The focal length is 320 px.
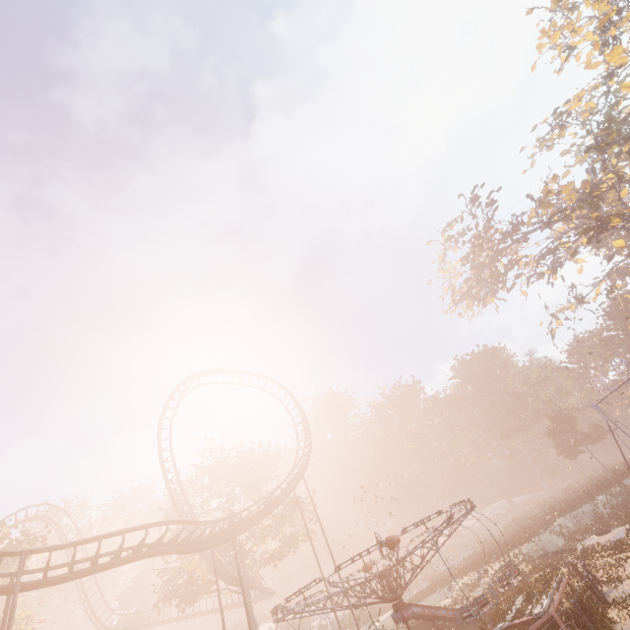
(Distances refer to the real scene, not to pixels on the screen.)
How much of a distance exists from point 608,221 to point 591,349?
47657 millimetres

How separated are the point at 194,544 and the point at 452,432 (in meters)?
64.2

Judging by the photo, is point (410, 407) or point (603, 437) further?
point (410, 407)

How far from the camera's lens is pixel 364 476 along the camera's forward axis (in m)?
66.2

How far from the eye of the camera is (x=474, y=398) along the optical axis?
64.8 meters

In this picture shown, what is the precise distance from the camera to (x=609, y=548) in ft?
49.8

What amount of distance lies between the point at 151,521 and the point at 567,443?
88376 millimetres

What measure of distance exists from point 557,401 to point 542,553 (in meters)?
47.5

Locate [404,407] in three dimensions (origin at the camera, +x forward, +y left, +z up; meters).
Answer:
(79.56, -22.50, -23.25)

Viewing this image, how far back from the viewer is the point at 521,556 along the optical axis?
21.5m

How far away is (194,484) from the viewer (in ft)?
101

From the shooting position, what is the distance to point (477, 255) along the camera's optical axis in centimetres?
2906

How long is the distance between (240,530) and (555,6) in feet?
179

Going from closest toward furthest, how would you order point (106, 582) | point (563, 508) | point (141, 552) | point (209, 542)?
point (141, 552), point (209, 542), point (563, 508), point (106, 582)

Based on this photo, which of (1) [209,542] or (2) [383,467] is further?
(2) [383,467]

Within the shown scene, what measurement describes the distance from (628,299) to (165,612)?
85.5 m

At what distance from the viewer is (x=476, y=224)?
90.6 feet

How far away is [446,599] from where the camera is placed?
23578 millimetres

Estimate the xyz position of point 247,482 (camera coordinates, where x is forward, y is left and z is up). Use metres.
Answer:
(33.06, 7.08, -17.62)

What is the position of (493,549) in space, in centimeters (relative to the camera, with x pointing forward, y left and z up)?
(2942, -1669, -2193)

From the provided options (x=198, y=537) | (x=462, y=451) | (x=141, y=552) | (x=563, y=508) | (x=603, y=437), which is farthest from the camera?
(x=462, y=451)

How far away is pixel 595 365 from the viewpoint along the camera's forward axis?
5866 centimetres

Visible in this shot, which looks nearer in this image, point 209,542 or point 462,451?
point 209,542
